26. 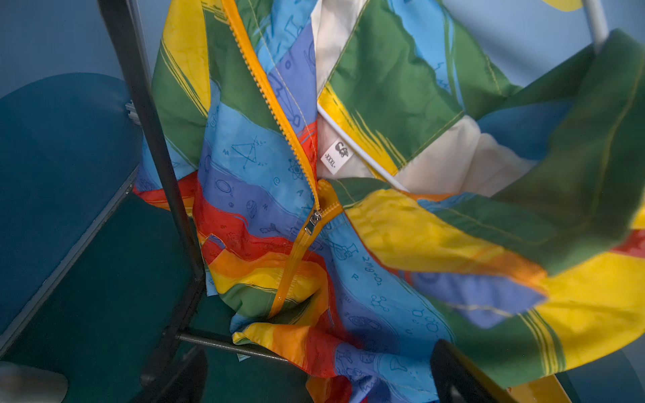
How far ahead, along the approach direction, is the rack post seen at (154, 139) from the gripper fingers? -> approximately 14.3 centimeters
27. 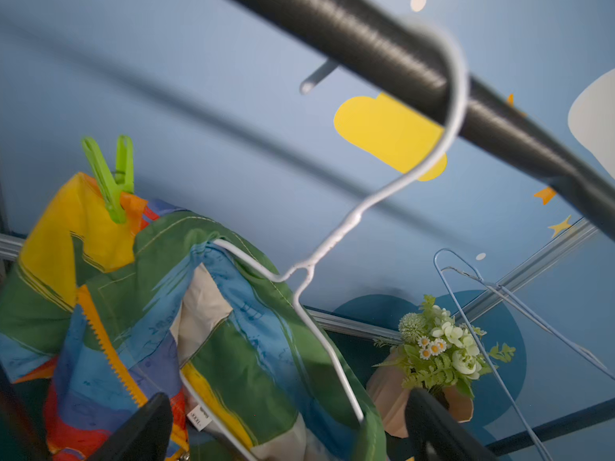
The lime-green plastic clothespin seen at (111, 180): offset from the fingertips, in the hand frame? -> 11.9 centimeters left / 4.3 centimeters up / 11.4 centimeters forward
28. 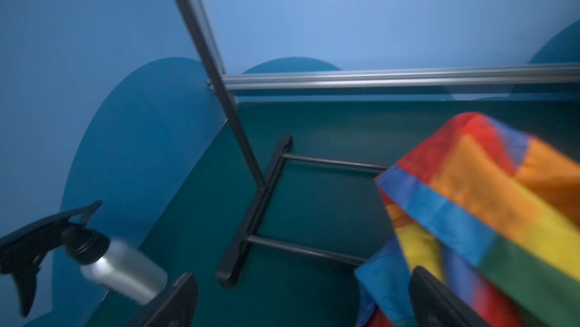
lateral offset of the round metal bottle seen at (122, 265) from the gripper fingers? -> 21.8 centimeters left
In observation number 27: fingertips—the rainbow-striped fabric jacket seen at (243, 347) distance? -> approximately 8.9 centimeters
